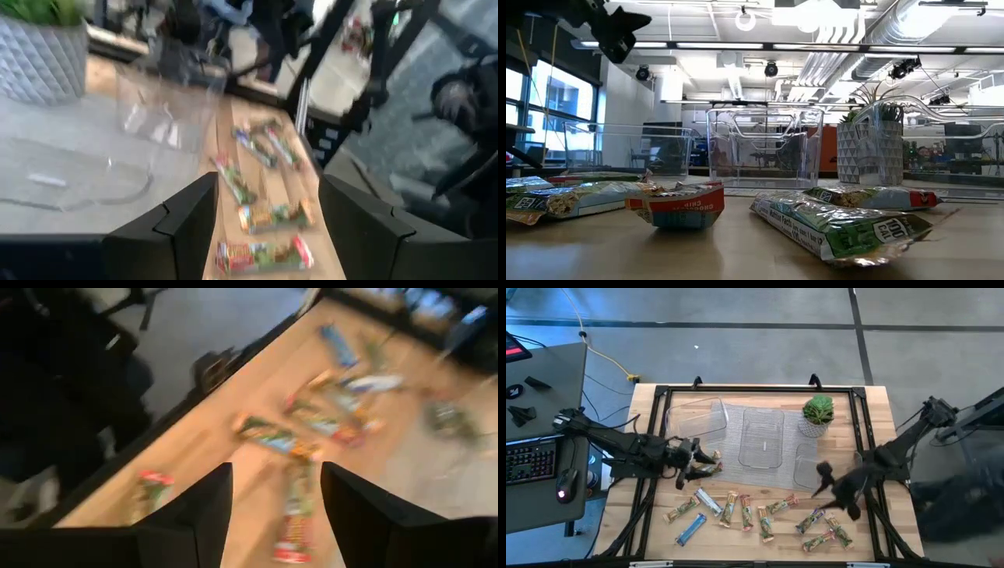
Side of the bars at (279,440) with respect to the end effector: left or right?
Right

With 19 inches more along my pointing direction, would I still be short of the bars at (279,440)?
No

